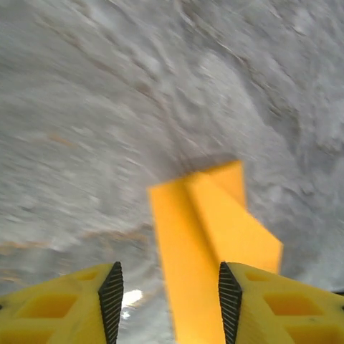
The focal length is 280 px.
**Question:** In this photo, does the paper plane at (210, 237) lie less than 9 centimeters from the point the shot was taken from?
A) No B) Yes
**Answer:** A

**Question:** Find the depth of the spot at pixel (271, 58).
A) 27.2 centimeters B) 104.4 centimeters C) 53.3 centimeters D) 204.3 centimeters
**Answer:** A

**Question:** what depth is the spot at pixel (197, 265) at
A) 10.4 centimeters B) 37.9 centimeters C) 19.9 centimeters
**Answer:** C

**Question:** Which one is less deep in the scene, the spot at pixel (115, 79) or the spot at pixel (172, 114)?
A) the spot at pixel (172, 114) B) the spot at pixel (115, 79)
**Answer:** B

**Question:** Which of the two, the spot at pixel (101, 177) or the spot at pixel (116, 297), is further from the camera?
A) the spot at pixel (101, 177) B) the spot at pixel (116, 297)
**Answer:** A

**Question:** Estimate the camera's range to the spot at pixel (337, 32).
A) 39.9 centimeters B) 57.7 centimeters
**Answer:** A

